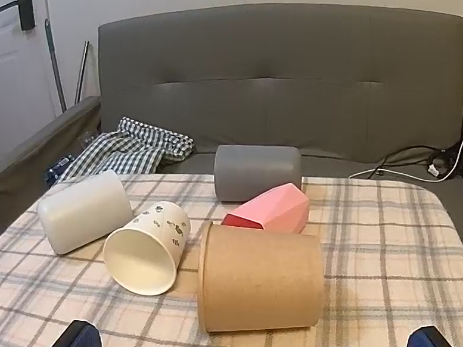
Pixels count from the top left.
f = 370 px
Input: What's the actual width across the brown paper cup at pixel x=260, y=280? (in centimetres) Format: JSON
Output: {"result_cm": 8.5}
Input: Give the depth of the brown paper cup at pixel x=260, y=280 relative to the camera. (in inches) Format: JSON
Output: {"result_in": 9.6}
